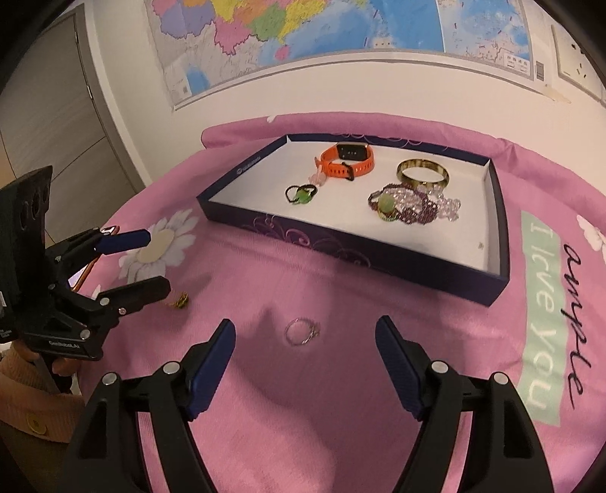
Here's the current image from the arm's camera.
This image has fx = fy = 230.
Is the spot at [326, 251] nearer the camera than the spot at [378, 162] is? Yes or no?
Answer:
Yes
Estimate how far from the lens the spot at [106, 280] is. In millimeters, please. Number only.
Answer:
231
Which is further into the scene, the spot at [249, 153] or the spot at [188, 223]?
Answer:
spot at [249, 153]
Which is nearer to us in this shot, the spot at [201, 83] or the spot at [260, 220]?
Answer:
spot at [260, 220]
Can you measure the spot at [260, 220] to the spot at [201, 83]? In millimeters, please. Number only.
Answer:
556
